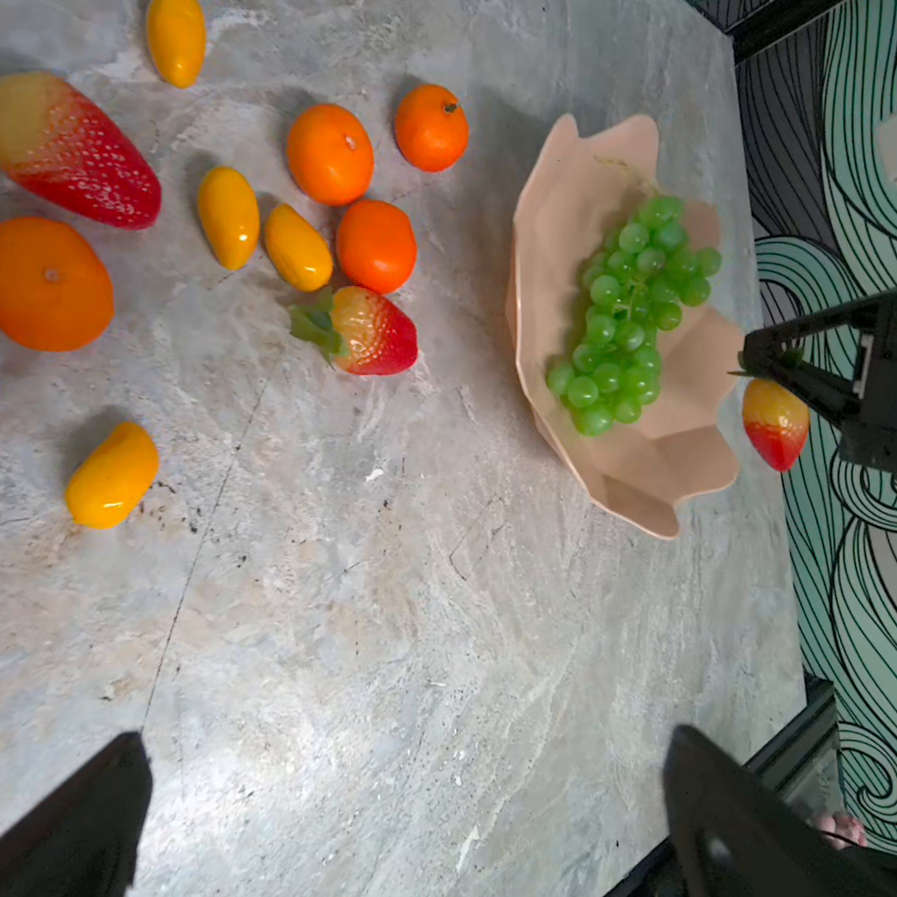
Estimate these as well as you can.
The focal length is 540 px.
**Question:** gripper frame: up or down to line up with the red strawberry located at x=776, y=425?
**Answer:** Down

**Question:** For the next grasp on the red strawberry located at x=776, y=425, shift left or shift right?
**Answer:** Right

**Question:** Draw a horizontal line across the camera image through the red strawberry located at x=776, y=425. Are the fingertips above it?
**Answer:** No

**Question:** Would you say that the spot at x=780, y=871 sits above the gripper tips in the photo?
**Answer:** No

